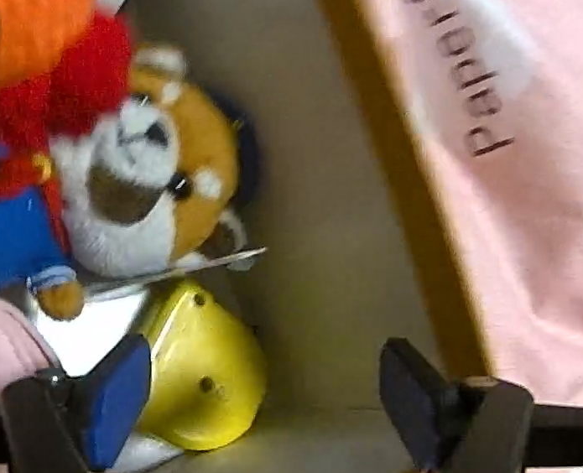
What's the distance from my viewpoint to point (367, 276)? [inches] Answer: 7.6 in
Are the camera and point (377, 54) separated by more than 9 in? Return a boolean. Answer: False
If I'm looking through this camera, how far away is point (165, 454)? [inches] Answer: 8.8 in
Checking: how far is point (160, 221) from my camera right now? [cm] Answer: 19.9 cm
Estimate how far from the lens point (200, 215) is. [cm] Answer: 20.7 cm
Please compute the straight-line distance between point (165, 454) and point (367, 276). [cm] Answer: 10.4 cm
